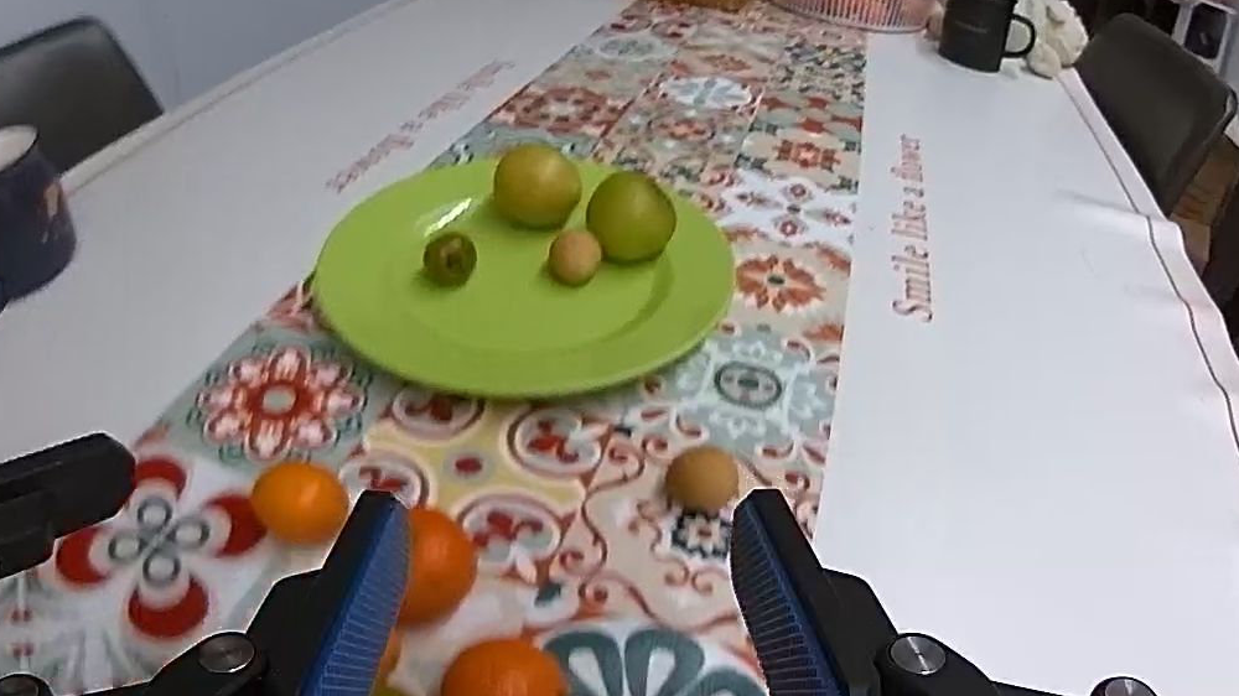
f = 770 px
Query: How wide is the round brown fruit at pixel (534, 190), so I know how far to open the claw? Report lengths in metres. Roughly is fine.
Result: 0.05
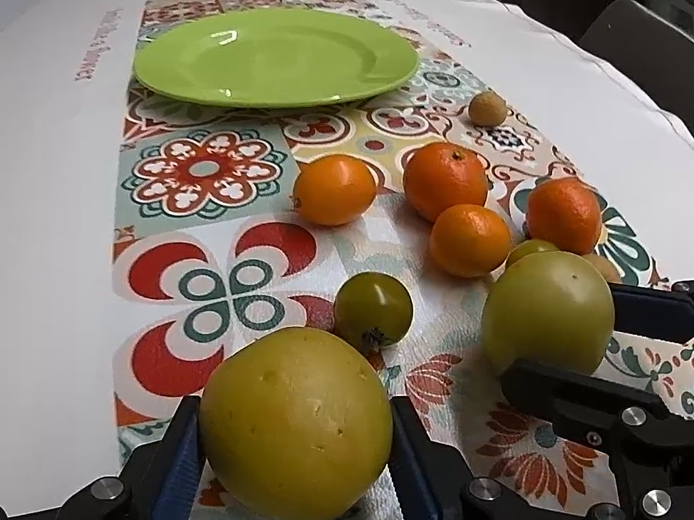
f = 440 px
Query: How wide is the yellow fruit at pixel (293, 413), so I know how far to open the claw? Report lengths in metres. Roughly is fine.
Result: 0.05
